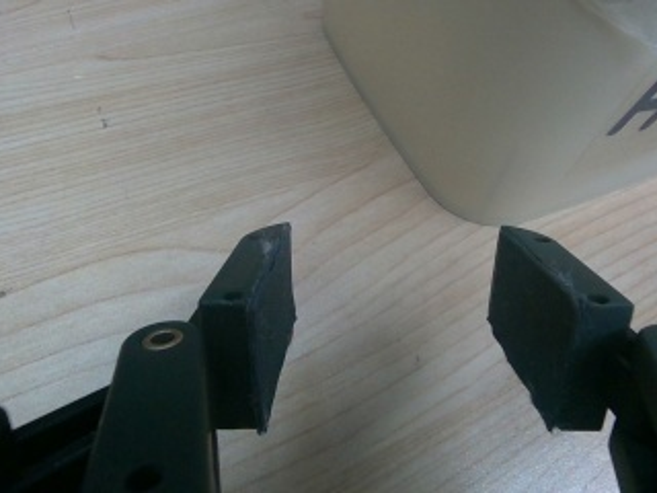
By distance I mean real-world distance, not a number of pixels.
Pixel (401, 401) from pixel (450, 370), distance?
1.7 cm

Now find how far pixel (278, 442) is from pixel (15, 187).
A) 1.6 cm B) 6.1 cm C) 12.2 cm D) 3.1 cm
C

Determine whether pixel (272, 171) is positioned at a distance of less than 6.5 cm from the camera.
A) No B) Yes
A

Estimate the distance that separates pixel (604, 393) and pixel (430, 354).
A) 3.2 cm B) 5.8 cm C) 10.3 cm
B

What depth would a depth sensor at the camera report for pixel (450, 370)?
A) 3.5 cm B) 6.6 cm C) 12.5 cm
C

